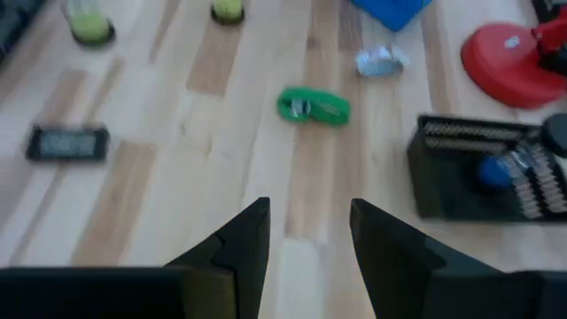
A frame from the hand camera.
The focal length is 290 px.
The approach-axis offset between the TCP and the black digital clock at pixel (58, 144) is 161 millimetres.
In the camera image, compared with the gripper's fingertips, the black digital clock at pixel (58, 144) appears higher.
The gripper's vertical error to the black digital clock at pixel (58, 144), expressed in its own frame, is 25 millimetres down.
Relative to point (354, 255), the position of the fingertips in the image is higher.
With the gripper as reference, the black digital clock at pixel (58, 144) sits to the left.
